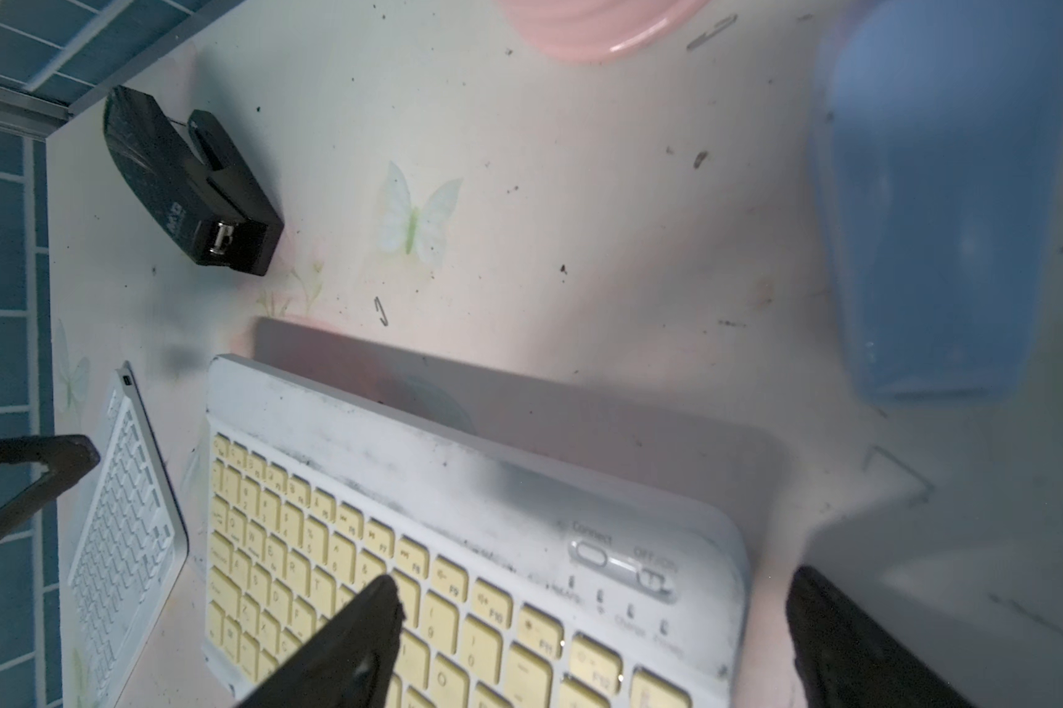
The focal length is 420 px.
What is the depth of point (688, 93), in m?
0.111
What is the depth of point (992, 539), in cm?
8.2
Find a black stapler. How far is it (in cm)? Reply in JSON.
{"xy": [202, 195], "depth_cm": 18.3}
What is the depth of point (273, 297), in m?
0.211
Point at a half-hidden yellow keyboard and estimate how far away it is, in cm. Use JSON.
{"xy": [568, 624], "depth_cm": 11.0}
